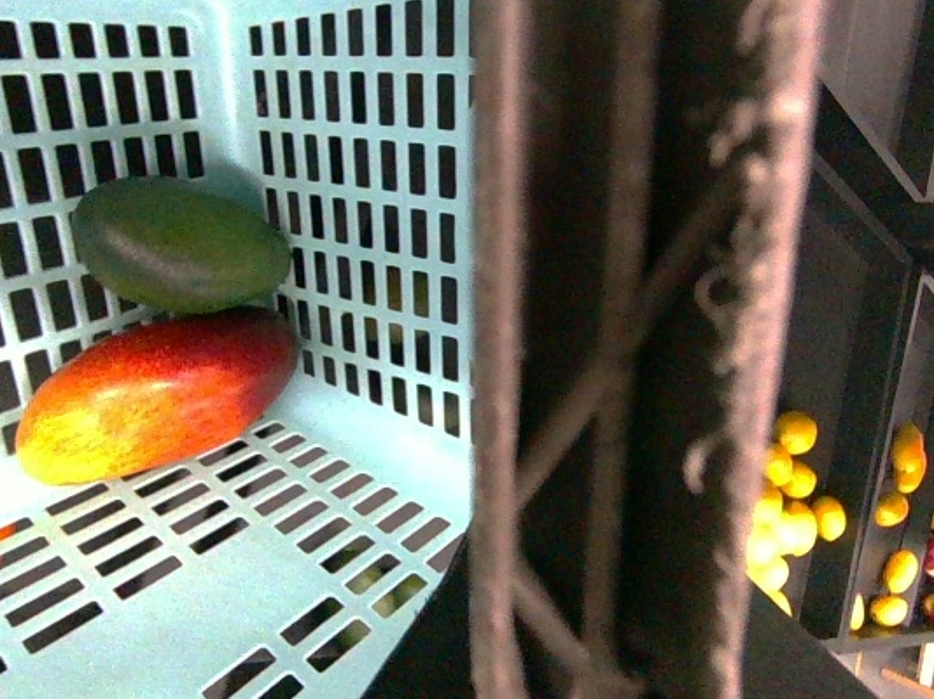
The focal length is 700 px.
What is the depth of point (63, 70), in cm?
26.3
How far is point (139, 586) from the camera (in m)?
0.245
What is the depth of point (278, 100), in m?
0.301
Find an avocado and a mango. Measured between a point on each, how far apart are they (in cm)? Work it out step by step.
Avocado: pixel (179, 247), depth ≈ 26.2 cm
Mango: pixel (154, 394), depth ≈ 26.3 cm
Difference in the image plane ≈ 5.6 cm
Depth difference = 26.3 − 26.2 = 0.1 cm
Straight-line distance = √(difference in the image plane² + depth difference²) = √(5.6² + 0.1²) = 5.6 cm
